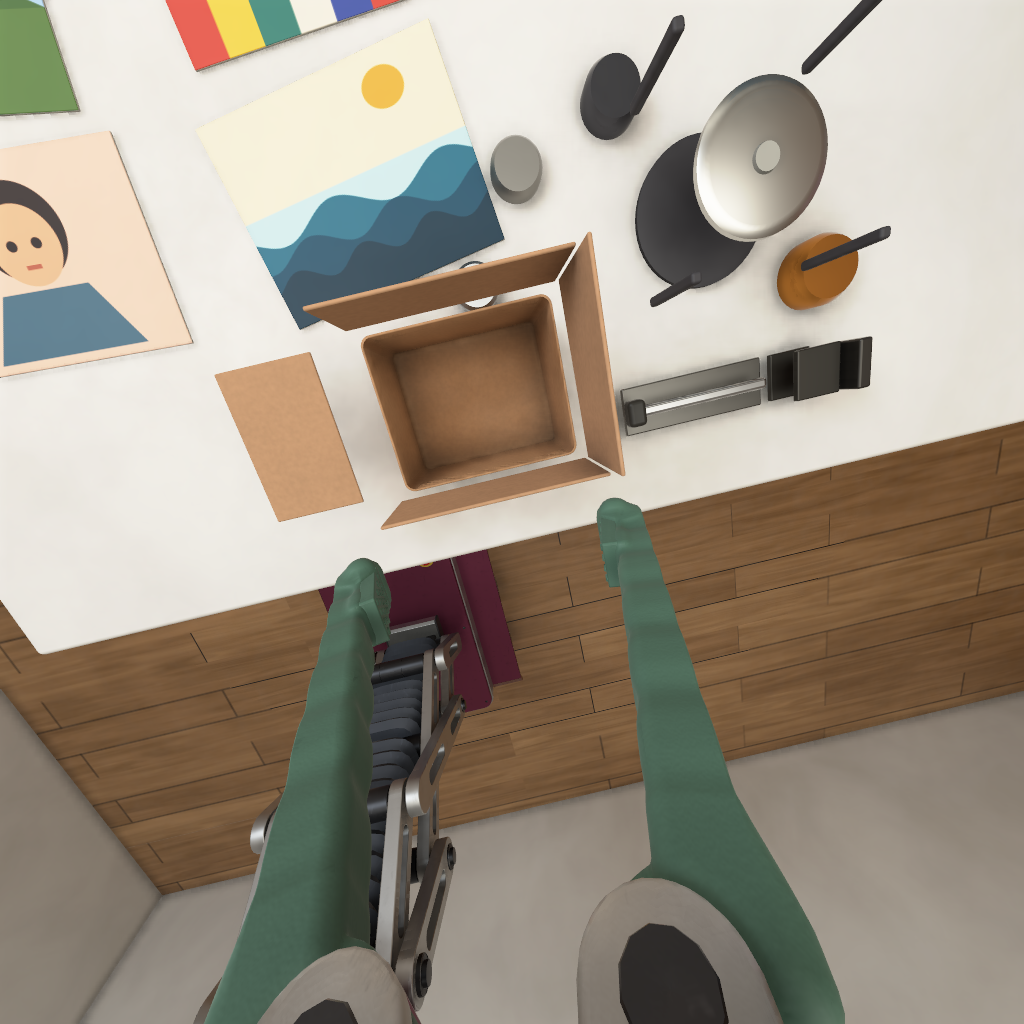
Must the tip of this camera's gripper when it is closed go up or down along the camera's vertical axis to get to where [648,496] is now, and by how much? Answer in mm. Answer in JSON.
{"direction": "up", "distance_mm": 40}

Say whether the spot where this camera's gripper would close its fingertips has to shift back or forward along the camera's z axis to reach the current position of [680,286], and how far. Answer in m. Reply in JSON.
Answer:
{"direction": "forward", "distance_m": 0.177}

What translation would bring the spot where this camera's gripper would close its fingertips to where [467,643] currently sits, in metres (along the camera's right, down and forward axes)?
(-0.125, 0.378, 0.964)

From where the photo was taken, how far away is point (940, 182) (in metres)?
0.445

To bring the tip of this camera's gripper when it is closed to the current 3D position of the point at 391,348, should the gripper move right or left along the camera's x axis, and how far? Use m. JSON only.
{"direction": "left", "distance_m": 0.124}

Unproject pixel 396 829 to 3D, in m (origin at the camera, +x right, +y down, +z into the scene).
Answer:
(-0.162, 0.446, 0.530)

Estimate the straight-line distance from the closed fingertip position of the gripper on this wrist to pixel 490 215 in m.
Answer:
0.430

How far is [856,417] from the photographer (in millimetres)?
520

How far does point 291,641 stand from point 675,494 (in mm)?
1447

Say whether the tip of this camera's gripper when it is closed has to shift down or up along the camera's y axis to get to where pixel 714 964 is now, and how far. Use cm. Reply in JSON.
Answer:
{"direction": "down", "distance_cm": 2.5}

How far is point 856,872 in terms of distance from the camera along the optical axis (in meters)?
1.283

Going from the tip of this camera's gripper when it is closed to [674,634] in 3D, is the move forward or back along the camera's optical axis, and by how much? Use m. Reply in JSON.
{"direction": "back", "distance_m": 0.089}

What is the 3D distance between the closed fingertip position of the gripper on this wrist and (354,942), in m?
0.130

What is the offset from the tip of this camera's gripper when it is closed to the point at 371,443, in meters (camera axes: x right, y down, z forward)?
(-0.172, -0.107, 0.314)

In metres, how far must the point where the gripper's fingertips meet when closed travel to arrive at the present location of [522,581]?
1.241

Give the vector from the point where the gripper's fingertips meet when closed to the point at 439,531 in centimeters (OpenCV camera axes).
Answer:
(-9.2, 0.9, 35.4)

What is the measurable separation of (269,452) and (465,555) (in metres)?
0.795

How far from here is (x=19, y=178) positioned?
15.18 inches

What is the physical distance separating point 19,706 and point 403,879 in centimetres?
190.7

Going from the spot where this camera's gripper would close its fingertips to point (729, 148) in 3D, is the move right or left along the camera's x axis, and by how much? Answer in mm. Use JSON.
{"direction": "right", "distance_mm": 199}
